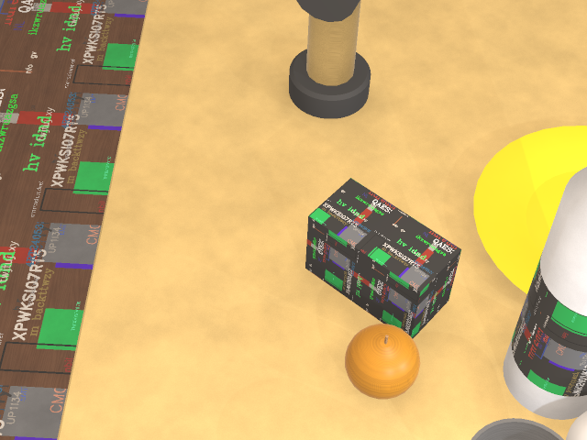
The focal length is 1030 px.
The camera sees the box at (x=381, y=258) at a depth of 891 millimetres.
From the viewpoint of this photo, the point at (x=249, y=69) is 1153 millimetres away.
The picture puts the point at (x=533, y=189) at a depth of 1046 millimetres.
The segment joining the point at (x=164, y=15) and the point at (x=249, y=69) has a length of 135 millimetres.
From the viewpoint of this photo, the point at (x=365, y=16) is 1215 millimetres away.
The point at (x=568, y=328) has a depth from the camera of 789 millimetres.
